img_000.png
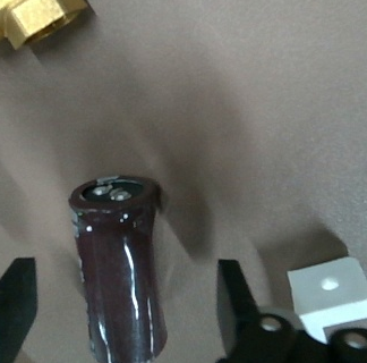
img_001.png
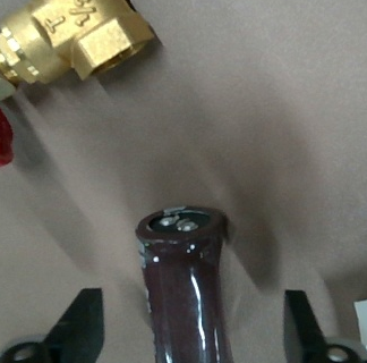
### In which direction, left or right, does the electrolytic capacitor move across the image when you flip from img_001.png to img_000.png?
left

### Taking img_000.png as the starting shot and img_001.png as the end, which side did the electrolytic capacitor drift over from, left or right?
left

